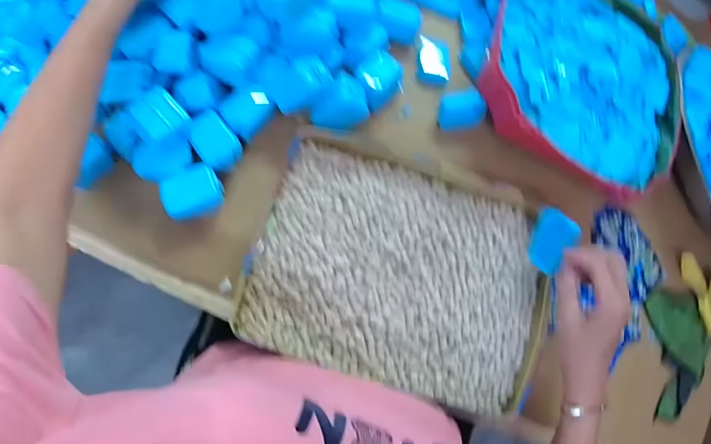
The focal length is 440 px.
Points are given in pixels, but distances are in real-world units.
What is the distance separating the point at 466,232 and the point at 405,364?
155 mm

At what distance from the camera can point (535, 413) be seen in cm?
47.6

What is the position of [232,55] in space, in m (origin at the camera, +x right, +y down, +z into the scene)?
(-0.123, -0.179, 0.433)

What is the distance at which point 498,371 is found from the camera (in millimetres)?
432

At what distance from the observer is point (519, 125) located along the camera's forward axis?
1.511 ft

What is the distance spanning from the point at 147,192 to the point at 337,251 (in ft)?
0.743

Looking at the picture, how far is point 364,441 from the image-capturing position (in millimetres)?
260

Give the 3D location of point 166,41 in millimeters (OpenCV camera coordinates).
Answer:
(-188, -195, 407)

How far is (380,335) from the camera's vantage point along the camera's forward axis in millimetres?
409

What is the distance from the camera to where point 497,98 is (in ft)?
1.577

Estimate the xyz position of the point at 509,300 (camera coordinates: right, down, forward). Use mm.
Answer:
(171, 81, 456)

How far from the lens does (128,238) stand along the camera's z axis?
44.7 centimetres

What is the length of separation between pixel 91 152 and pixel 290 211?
224mm

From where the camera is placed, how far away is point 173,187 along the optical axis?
42.0 centimetres

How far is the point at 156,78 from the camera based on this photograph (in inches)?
17.44
